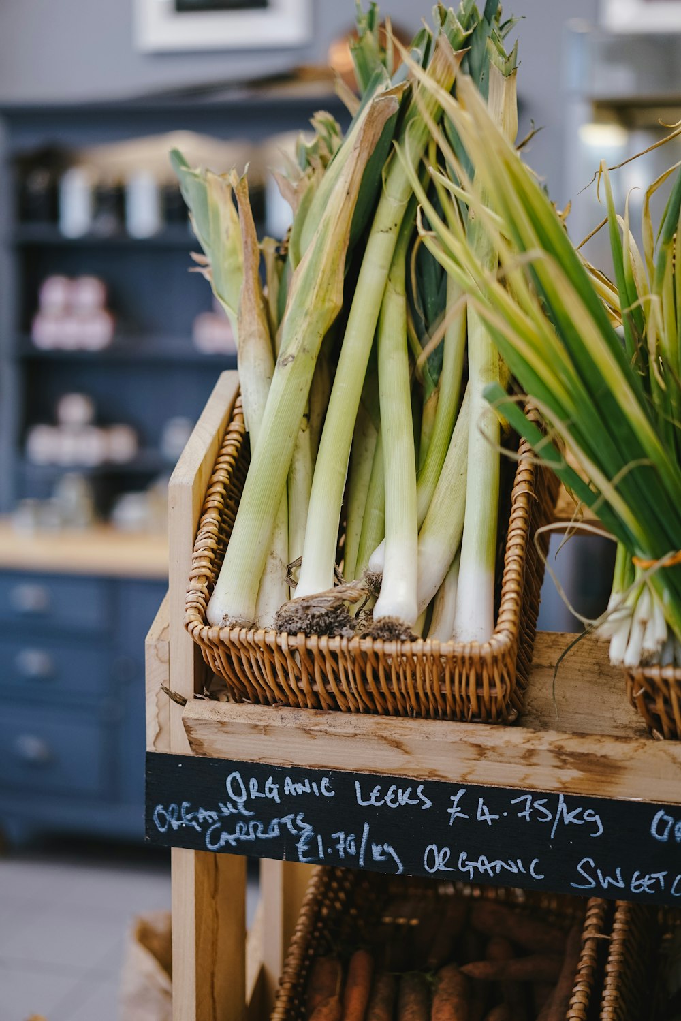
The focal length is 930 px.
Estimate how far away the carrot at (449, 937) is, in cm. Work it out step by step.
Endpoints: (461, 897), (433, 969)
Real span ≈ 8.3 cm
Span in the image = √((461 − 433)² + (969 − 897)²) = 77 px
Distance = focal length × real span / span in the image = 930 × 8.3 / 77 = 100.2 cm
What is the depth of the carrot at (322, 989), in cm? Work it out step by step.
Endpoints: (324, 957), (324, 1020)
Real span ≈ 6.3 cm
Span in the image = 1020 − 957 = 63 px
Distance = focal length × real span / span in the image = 930 × 6.3 / 63 = 93.0 cm
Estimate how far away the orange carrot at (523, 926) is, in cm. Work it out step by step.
Endpoints: (471, 910), (565, 946)
Real span ≈ 10.6 cm
Span in the image = √((565 − 471)² + (946 − 910)²) = 101 px
Distance = focal length × real span / span in the image = 930 × 10.6 / 101 = 97.6 cm
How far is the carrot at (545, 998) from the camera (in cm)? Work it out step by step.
Endpoints: (544, 982), (544, 1018)
Real span ≈ 3.6 cm
Span in the image = 1018 − 982 = 36 px
Distance = focal length × real span / span in the image = 930 × 3.6 / 36 = 93.0 cm
